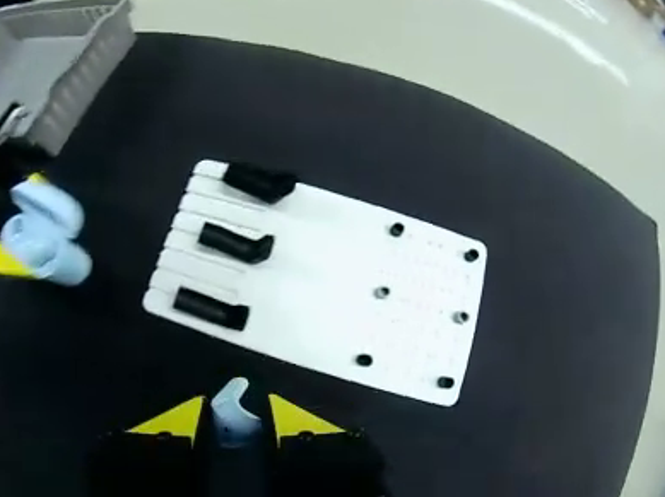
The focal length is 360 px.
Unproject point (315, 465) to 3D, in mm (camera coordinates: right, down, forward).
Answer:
(-2, 49, 72)

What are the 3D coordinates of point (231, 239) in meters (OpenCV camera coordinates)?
(-0.083, -0.007, 0.290)

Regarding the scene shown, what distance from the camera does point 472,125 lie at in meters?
0.393

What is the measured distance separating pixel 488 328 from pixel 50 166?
502mm

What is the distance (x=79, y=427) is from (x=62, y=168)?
286 mm

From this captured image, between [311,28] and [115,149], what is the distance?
33.5 cm

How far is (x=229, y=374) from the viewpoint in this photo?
0.921 ft

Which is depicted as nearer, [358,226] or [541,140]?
[358,226]

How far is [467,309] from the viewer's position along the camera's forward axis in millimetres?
321

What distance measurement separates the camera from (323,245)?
0.321 m

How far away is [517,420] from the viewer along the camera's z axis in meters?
0.300

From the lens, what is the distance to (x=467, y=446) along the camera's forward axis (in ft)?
0.942

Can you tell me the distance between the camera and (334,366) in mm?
292

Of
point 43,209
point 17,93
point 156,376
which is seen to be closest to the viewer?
point 43,209

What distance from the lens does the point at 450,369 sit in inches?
11.95

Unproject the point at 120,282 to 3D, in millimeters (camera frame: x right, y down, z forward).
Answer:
(-193, 30, 290)

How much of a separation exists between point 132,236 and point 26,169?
0.640 feet

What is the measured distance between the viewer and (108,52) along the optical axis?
33.9 centimetres

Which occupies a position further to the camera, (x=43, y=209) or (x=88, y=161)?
(x=88, y=161)

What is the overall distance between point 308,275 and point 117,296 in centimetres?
17.7

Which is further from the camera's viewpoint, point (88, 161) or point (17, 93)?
point (17, 93)

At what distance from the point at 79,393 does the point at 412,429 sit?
307 mm

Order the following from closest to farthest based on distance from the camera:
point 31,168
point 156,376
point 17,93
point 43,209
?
point 43,209
point 156,376
point 31,168
point 17,93
